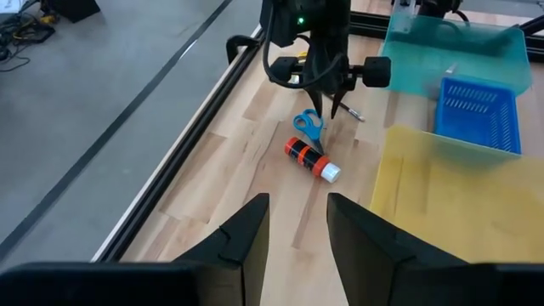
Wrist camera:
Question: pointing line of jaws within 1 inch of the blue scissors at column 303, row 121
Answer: No

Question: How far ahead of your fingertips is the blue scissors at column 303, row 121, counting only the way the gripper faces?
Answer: 16.7 inches

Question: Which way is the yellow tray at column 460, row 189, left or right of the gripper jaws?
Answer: Right

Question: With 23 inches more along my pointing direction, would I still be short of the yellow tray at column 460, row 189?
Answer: No

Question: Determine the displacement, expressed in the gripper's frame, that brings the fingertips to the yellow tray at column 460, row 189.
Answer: Right by 11.1 inches, then down by 5.6 inches, then forward by 11.5 inches

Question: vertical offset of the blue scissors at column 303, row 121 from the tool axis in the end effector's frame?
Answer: Down by 2.6 inches

